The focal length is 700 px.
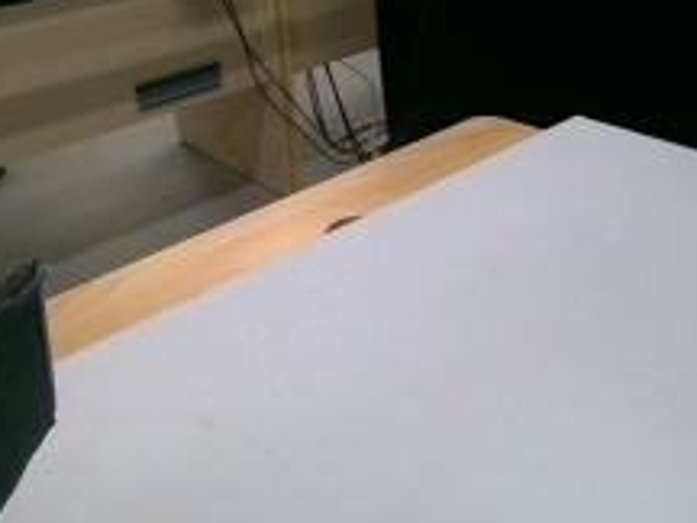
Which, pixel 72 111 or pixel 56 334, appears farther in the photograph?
pixel 72 111

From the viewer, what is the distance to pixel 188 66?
1.493m

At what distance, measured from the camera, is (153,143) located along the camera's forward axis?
2.153m

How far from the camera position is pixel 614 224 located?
47.9 cm

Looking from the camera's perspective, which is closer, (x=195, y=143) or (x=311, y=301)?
(x=311, y=301)

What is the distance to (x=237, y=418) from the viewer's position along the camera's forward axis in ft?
1.119

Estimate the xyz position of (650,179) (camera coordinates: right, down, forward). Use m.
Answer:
(0.221, -0.061, 0.528)

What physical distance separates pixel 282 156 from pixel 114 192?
0.487 m

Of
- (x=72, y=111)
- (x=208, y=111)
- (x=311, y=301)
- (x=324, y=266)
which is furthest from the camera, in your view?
(x=208, y=111)

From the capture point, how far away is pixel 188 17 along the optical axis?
4.723ft

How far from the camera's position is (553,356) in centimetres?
37.1

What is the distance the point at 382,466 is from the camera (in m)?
0.314

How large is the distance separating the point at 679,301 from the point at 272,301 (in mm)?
231

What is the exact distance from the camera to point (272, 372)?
0.367m

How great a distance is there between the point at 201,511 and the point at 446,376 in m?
0.138

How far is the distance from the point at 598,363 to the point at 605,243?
4.70 inches

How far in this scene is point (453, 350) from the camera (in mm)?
379

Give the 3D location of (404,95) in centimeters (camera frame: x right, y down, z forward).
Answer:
(12.5, -37.8, 159.3)

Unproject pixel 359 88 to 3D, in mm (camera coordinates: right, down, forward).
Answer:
(28, -495, 2002)

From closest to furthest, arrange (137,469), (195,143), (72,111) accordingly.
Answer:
(137,469) < (72,111) < (195,143)

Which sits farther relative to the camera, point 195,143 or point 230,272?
point 195,143

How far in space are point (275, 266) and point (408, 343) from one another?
0.371 feet

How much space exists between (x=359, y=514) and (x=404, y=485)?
0.024 m
